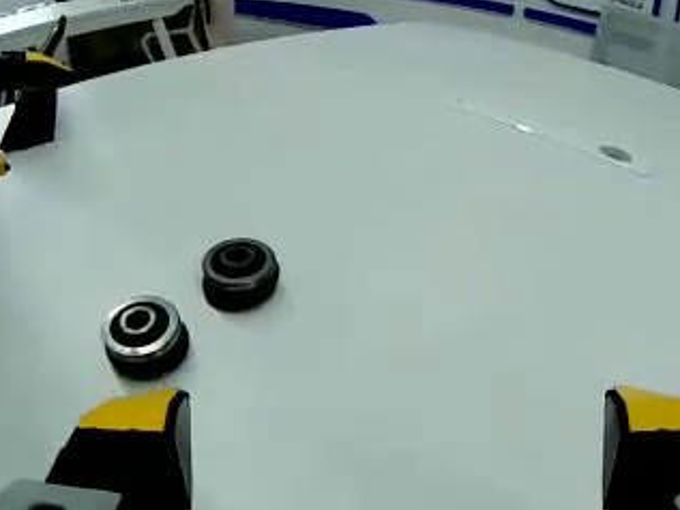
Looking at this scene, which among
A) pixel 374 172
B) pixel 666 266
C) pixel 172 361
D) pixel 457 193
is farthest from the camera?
pixel 374 172

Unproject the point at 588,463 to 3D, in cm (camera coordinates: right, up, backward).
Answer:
(10.0, -9.4, -15.8)

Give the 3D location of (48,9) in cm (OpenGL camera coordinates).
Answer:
(-166.7, 123.5, -184.8)

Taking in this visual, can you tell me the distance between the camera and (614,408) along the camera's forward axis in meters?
0.097

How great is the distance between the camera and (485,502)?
151 millimetres

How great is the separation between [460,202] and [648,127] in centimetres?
40.0

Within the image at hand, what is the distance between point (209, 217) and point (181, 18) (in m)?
2.040

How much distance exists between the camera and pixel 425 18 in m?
2.311

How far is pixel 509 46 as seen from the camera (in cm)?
91.1

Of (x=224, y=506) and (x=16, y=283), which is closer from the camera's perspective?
(x=224, y=506)

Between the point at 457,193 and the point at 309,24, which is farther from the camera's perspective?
the point at 309,24

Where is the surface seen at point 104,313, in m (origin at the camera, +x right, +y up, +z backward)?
(-0.132, -0.037, -0.229)

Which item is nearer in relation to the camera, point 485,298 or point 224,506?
point 224,506

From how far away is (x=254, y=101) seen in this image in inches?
20.15

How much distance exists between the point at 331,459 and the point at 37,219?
0.283m

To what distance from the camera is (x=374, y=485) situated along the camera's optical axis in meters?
0.161

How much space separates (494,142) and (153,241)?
0.332 metres

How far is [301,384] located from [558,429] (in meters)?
0.116

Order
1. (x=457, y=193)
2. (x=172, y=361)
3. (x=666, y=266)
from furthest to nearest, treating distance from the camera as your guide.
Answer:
(x=457, y=193) > (x=666, y=266) > (x=172, y=361)

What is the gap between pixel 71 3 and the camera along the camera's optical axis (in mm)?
1985

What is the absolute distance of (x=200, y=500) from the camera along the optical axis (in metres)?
0.152

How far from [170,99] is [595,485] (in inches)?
22.32

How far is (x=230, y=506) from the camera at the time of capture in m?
0.151
